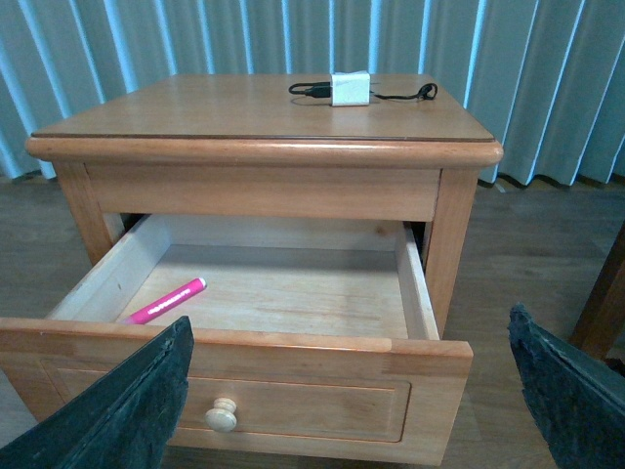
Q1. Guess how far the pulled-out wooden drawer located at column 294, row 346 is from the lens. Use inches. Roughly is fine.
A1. 11 inches

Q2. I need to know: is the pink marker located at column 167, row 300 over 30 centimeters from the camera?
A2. yes

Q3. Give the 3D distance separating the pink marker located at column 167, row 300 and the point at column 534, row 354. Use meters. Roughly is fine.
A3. 0.44 meters

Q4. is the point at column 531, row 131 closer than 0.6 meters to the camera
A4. no

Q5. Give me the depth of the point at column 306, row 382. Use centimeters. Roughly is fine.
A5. 29 centimeters

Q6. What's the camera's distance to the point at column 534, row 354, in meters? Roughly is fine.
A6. 0.09 meters

